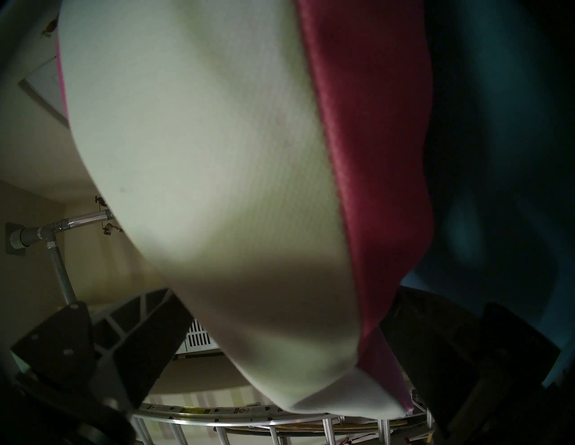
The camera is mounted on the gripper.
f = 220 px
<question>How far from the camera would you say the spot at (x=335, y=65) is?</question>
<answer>1.5in</answer>
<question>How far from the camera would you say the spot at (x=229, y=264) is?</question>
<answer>2.1in</answer>
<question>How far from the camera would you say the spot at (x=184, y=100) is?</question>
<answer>1.5in</answer>
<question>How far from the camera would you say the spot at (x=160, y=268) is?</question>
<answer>2.4in</answer>
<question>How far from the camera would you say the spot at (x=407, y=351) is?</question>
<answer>2.8in</answer>
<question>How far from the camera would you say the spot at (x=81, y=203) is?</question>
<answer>82.0in</answer>
